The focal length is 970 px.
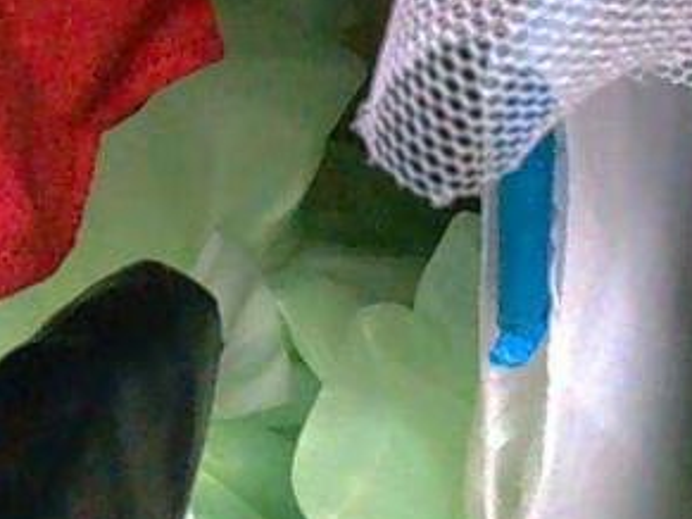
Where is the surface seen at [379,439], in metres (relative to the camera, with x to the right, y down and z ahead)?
(0.009, 0.045, 0.243)

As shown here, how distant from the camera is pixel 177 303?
9.8 centimetres

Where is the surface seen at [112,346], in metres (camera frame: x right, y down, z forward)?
(-0.019, 0.007, 0.083)

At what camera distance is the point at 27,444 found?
0.07m

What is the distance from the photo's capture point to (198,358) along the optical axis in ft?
0.33

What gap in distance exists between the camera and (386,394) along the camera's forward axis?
0.830 ft

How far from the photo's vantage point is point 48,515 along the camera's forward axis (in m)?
0.07

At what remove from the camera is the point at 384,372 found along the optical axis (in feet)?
0.85

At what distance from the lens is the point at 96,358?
80 mm

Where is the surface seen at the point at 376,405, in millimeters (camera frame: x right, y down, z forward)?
(8, 38, 251)

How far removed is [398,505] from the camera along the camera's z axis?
0.756ft

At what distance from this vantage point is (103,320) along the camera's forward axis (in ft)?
0.29
